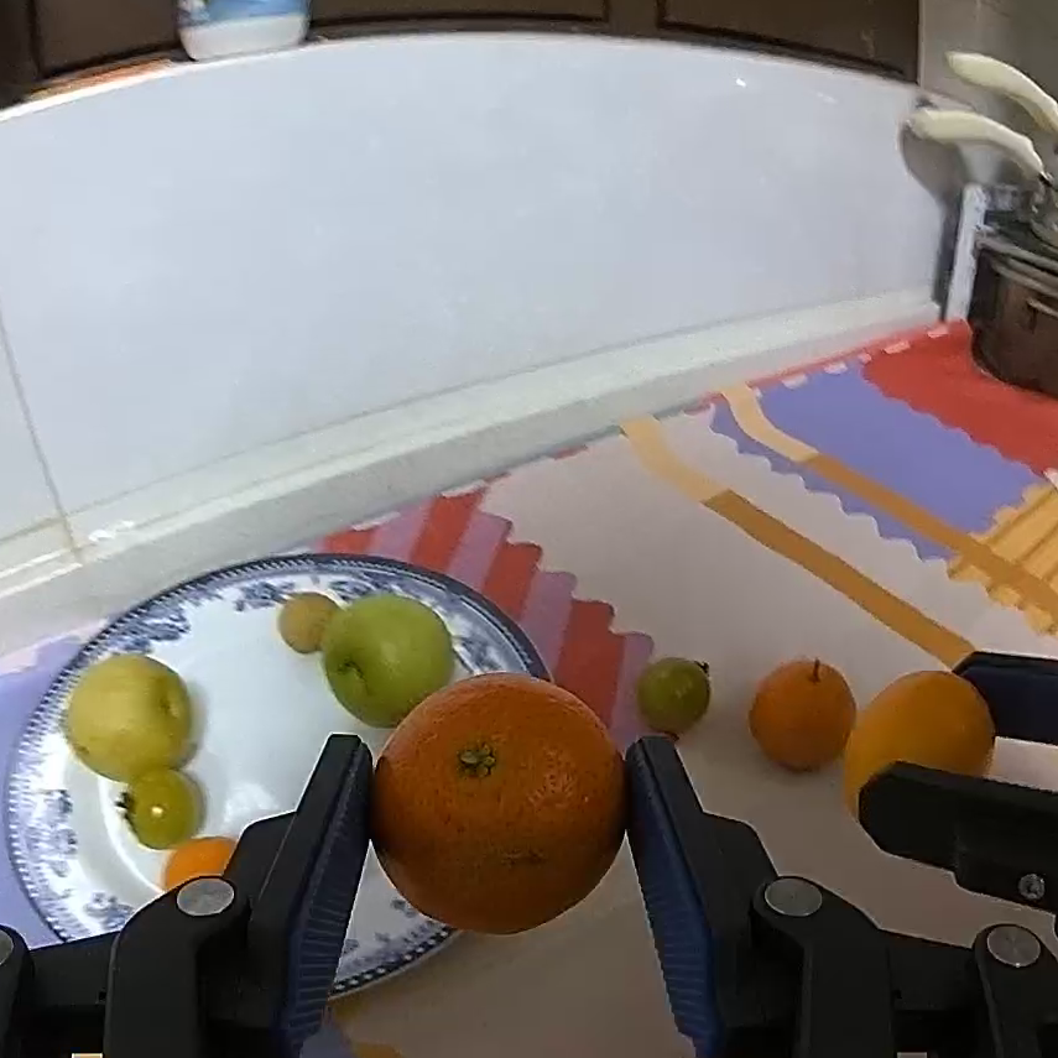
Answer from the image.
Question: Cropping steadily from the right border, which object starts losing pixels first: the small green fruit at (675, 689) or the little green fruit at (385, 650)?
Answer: the small green fruit

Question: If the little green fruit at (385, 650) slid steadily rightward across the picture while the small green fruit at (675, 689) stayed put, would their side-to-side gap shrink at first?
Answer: yes

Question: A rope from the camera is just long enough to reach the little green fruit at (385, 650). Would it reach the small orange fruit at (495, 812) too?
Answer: yes

